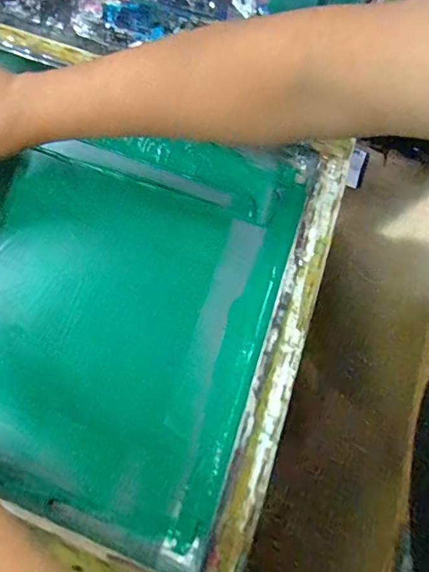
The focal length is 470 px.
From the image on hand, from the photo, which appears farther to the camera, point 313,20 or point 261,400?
point 261,400

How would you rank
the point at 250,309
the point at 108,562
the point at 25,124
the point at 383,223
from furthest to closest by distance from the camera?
the point at 383,223
the point at 250,309
the point at 108,562
the point at 25,124

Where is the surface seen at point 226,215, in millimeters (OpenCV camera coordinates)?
(11, -71, 453)

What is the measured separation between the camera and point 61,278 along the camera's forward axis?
444 mm

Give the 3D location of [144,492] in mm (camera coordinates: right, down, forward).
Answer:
(-56, 154, 414)

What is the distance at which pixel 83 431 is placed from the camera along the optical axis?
42.0 cm

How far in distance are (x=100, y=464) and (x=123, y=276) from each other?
15.3cm

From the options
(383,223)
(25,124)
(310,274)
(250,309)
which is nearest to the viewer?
(25,124)

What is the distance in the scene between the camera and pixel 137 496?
16.23 inches

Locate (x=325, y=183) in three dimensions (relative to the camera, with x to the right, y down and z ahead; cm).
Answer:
(10.1, -9.6, 42.3)

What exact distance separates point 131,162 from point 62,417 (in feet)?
0.767

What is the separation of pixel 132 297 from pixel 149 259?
3.9 cm

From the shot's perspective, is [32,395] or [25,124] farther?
[32,395]

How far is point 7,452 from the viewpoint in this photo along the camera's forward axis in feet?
1.315

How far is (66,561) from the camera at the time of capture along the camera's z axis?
1.182 feet

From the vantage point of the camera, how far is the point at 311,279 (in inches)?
16.11

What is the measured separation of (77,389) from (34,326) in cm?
6.7

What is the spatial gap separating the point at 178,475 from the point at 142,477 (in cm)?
2.8

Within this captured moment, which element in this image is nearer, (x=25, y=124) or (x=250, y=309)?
(x=25, y=124)

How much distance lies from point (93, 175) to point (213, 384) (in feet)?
0.731

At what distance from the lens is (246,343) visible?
1.461 ft

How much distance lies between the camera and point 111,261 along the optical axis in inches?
17.82

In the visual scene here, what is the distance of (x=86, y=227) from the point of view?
44.9cm
